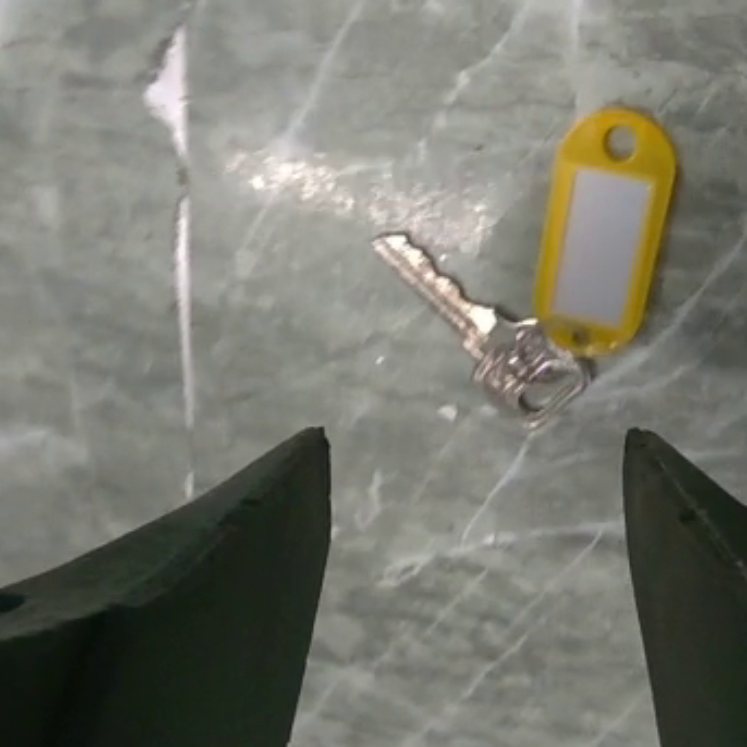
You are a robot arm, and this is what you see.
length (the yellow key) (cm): 5
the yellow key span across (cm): 2
